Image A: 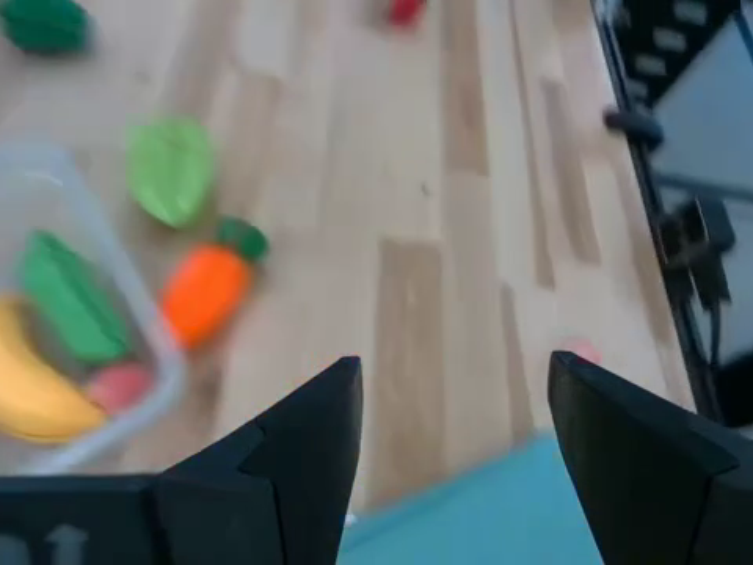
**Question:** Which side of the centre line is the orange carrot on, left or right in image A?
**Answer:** Left

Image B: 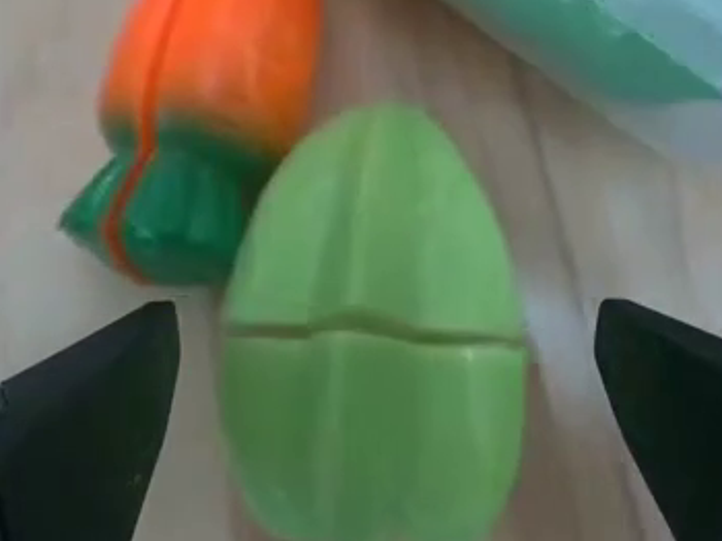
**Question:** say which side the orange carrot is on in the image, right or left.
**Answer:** Left

